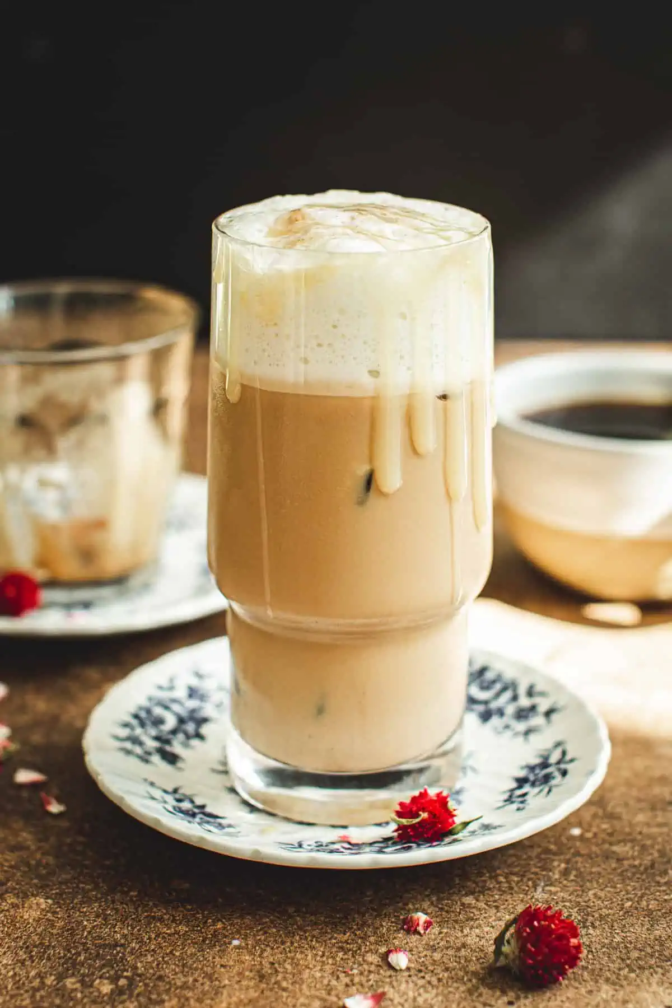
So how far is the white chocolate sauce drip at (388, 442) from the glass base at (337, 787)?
roughly 9.2 centimetres
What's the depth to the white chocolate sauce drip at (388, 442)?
Its depth is about 44.7 centimetres.
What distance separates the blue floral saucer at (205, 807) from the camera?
Roughly 47.6 centimetres.
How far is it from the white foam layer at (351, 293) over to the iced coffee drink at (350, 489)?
approx 4.8 centimetres
